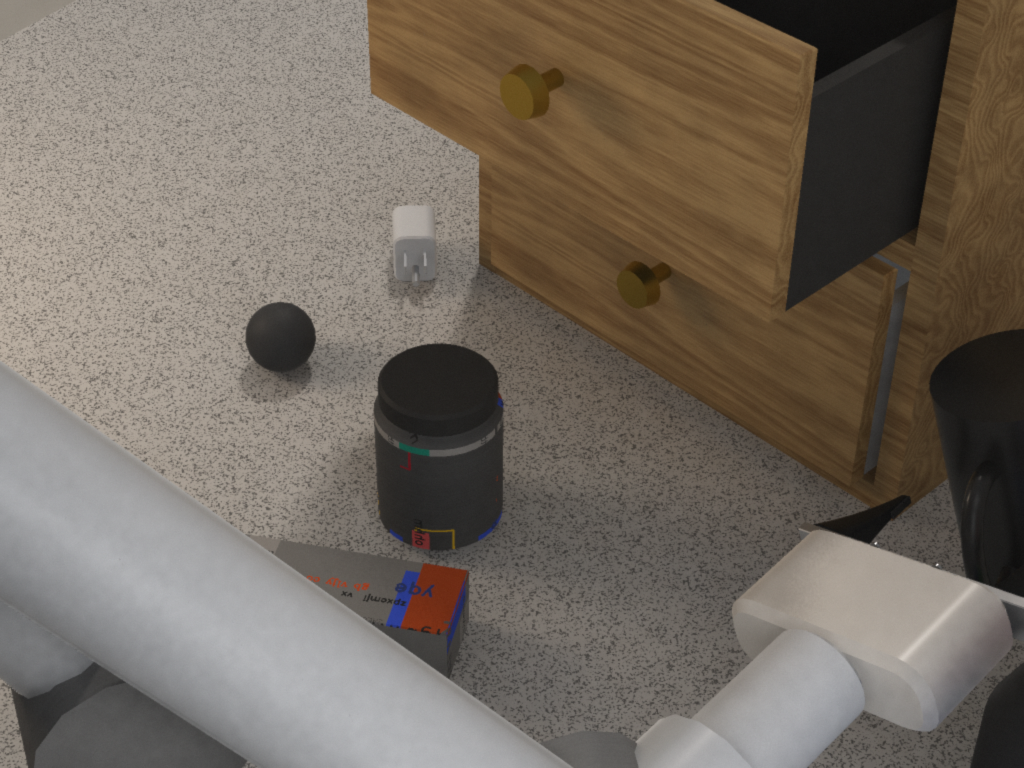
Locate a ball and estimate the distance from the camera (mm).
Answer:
[280, 337], 1146 mm

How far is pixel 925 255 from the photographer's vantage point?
96.9cm

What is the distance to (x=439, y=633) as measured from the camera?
0.957 meters

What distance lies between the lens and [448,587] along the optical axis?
0.981 meters

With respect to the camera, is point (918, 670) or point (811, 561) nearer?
point (918, 670)

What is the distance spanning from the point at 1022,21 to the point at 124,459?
0.496m

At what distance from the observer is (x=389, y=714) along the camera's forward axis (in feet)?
2.219

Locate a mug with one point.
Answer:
(984, 449)

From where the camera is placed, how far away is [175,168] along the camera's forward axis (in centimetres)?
135.1

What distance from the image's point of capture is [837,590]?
0.841 meters

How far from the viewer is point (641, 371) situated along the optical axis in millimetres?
1179

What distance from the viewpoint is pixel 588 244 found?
1150 millimetres

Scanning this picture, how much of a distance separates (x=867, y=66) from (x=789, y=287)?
0.112 metres

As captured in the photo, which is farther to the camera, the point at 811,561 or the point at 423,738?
the point at 811,561

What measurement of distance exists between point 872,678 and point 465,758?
204 mm

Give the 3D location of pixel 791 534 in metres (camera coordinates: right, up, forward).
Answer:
(0.156, -0.084, 1.068)

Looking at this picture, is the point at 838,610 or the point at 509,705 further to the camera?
the point at 509,705

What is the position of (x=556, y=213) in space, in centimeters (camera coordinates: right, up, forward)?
(2.7, 10.3, 116.0)

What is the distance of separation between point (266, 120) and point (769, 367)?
0.494 m
